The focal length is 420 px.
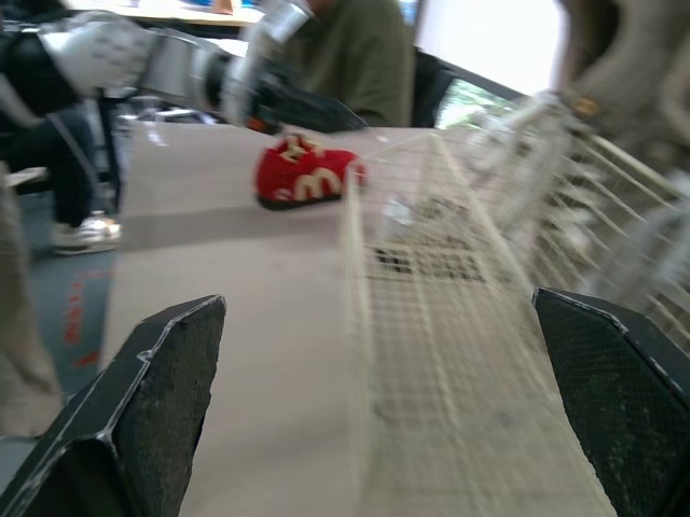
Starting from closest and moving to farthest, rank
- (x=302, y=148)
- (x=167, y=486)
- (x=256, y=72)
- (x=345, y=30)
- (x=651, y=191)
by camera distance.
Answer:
(x=167, y=486), (x=651, y=191), (x=256, y=72), (x=302, y=148), (x=345, y=30)

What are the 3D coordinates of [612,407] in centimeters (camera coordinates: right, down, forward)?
(4.6, 2.5, 7.2)

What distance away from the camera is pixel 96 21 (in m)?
0.329

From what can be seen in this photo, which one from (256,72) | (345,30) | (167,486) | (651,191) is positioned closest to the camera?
(167,486)

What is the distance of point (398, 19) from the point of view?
34.65 inches

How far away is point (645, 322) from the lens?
0.238 feet

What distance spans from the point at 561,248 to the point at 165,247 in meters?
0.334

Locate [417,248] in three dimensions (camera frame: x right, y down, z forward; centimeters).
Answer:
(7.3, -1.5, 43.6)

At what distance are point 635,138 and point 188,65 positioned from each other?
13.20 inches

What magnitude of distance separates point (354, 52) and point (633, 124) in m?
0.766

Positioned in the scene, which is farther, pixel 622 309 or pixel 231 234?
pixel 231 234

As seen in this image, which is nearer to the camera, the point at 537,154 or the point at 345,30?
the point at 537,154

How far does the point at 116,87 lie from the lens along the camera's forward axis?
0.352 meters

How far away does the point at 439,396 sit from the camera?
291mm

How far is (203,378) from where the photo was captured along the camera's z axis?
87mm

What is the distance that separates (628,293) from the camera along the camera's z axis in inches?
7.97

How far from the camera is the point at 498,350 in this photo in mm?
333

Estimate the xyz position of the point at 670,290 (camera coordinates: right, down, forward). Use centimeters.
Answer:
(14.2, 1.2, 18.3)

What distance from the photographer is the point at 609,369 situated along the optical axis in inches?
2.86

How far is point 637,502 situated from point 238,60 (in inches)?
14.88

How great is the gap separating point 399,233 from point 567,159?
0.193 metres

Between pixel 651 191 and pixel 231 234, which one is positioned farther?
pixel 231 234

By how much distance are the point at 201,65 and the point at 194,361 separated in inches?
13.48
